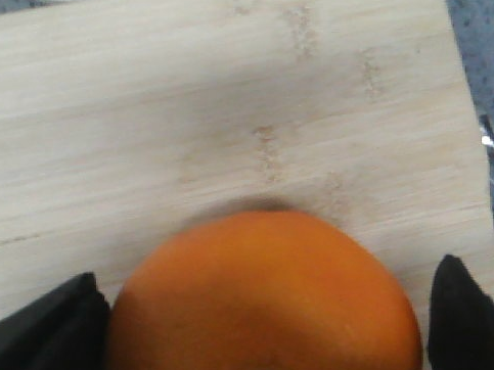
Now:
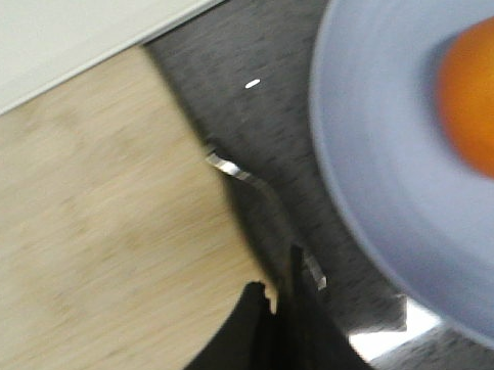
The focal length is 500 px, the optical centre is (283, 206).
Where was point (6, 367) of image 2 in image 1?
hidden
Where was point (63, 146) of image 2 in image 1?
[286, 48]
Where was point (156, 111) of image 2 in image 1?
[430, 38]
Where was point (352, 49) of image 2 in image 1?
out of view
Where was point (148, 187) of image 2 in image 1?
[393, 139]
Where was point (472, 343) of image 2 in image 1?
out of view
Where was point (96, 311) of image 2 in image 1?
hidden
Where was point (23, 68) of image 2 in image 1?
out of view
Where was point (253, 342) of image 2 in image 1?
on the gripper
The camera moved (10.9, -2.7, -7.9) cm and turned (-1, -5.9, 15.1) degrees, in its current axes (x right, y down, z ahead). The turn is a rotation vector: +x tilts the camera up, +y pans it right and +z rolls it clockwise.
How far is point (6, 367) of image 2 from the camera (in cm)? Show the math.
Same point in image 1: hidden, so can't triangulate
Estimated depth ≈ 23.5 cm
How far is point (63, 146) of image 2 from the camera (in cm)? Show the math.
Same point in image 1: (286, 48)
Lens distortion: small
With the camera's turn undone = (286, 48) rotated by (1, 5.9, -15.1) degrees = (294, 36)
Shift in x = 294 − 63 = 231 px
Pixels from centre = 294 − 283 = 11 px
Depth = (focal length × move right − pixels from centre × move ahead) / shift = (500 × 10.9 − 11 × (-7.9)) / 231 = (5450 − (-86.9)) / 231 = 5536.9 / 231 = 24.0 cm
